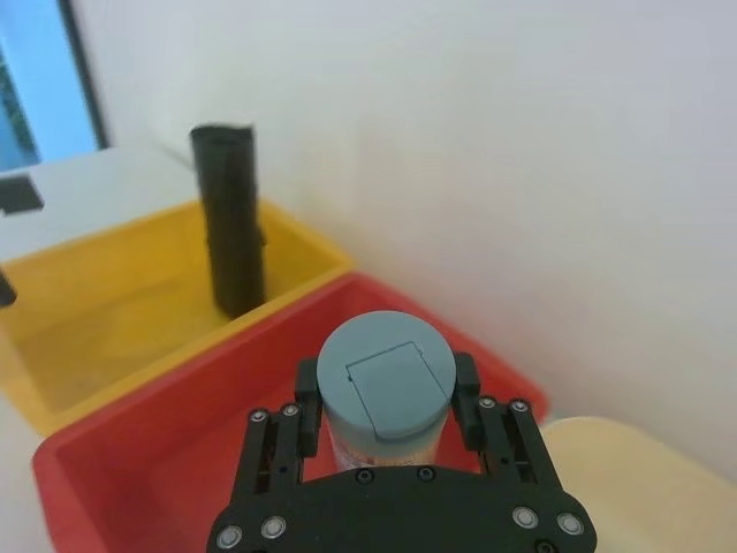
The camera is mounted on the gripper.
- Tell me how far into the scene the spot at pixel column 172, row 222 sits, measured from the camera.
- 16.2 inches
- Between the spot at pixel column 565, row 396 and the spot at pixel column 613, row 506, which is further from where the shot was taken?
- The spot at pixel column 565, row 396
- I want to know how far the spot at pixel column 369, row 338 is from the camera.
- 6.4 inches
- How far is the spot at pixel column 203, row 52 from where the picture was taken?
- 20.0 inches
